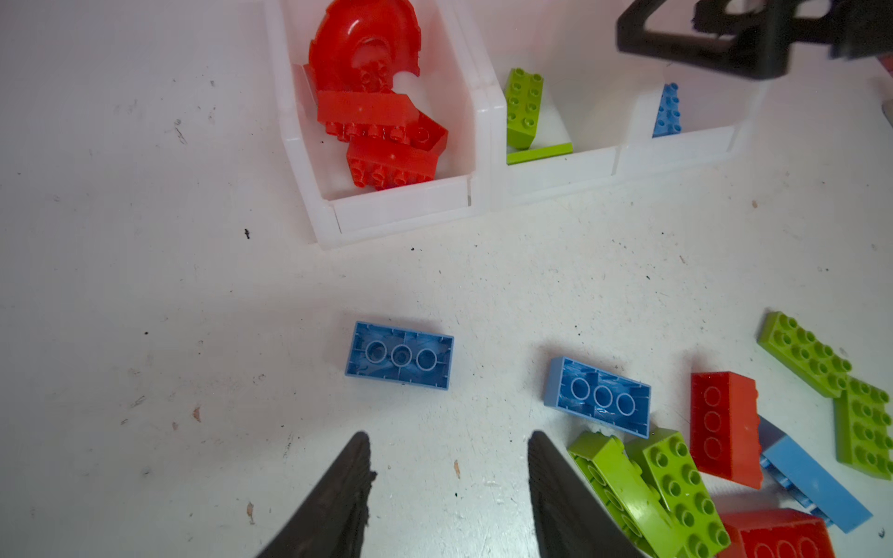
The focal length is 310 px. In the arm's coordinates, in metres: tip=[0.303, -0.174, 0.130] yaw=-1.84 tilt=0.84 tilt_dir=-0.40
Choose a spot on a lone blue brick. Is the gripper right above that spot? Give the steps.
Lone blue brick: pixel (398, 355)
Spot straight below the gripper: (420, 426)
Gap right in the picture ~ -0.016 m
Gap up in the picture ~ 0.040 m
Picture right, in the arm's axes = (cos(yaw), sin(yaw)) = (cos(-1.84), sin(-1.84)) = (-0.266, -0.964)
Picture up, in the arm's axes = (-sin(yaw), cos(yaw)) = (0.964, -0.266)
Move = gap right * picture right + gap up * picture up = -0.016 * (-0.266, -0.964) + 0.040 * (0.964, -0.266) = (0.043, 0.005) m
Goal = tip + move = (0.303, -0.174) + (0.043, 0.005) = (0.346, -0.169) m
Distance to move = sqrt(0.043**2 + 0.005**2) = 0.043 m
Lined up (within 0.02 m)? 0.043 >= 0.02, so no
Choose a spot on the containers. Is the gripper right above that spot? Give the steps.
Containers: pixel (402, 208)
Spot straight below the gripper: (420, 426)
Gap right in the picture ~ -0.018 m
Gap up in the picture ~ 0.127 m
Picture right, in the arm's axes = (cos(yaw), sin(yaw)) = (cos(-1.84), sin(-1.84)) = (-0.266, -0.964)
Picture up, in the arm's axes = (-sin(yaw), cos(yaw)) = (0.964, -0.266)
Move = gap right * picture right + gap up * picture up = -0.018 * (-0.266, -0.964) + 0.127 * (0.964, -0.266) = (0.127, -0.016) m
Goal = tip + move = (0.303, -0.174) + (0.127, -0.016) = (0.430, -0.190) m
Distance to move = sqrt(0.127**2 + (-0.016)**2) = 0.128 m
Lined up (within 0.02 m)? 0.128 >= 0.02, so no
